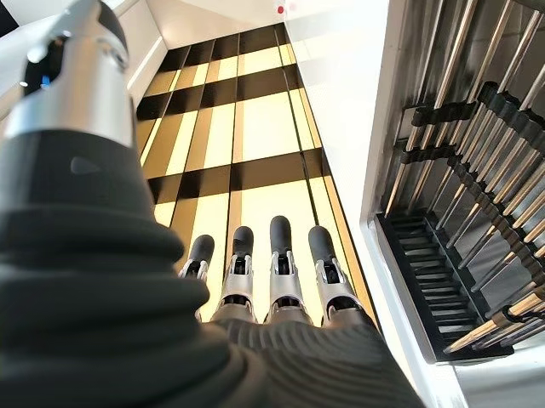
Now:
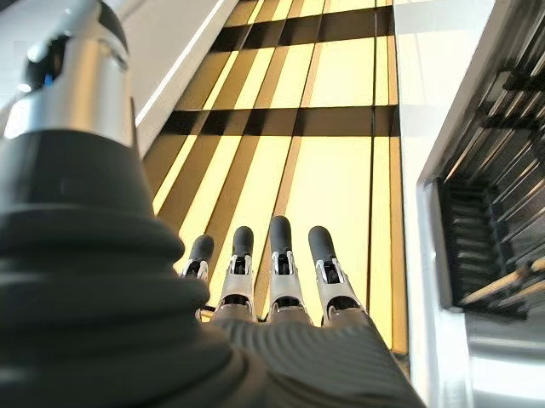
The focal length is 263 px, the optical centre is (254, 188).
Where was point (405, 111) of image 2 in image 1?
[330, 152]
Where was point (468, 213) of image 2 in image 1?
[416, 244]
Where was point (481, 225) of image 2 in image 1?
[433, 254]
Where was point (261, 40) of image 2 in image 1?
[183, 105]
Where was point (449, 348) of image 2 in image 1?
out of view
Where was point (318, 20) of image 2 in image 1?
[234, 82]
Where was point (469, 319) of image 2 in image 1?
[458, 367]
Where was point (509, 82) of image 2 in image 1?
[416, 118]
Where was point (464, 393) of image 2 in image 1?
out of view
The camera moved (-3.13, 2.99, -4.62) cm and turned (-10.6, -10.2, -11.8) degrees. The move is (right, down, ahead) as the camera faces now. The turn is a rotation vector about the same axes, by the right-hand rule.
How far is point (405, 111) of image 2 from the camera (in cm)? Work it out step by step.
Match in image 1: (330, 152)
Lens distortion: small
With the camera's turn undone = (330, 152) rotated by (10.6, 10.2, 11.8) degrees = (400, 120)
Shift in y = 120 - 111 = 9 px, too small to triangulate
Estimated depth ≈ 63.6 cm
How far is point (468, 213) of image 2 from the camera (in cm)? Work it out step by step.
Match in image 1: (416, 244)
Lens distortion: too large to triangulate
Estimated depth ≈ 40.3 cm
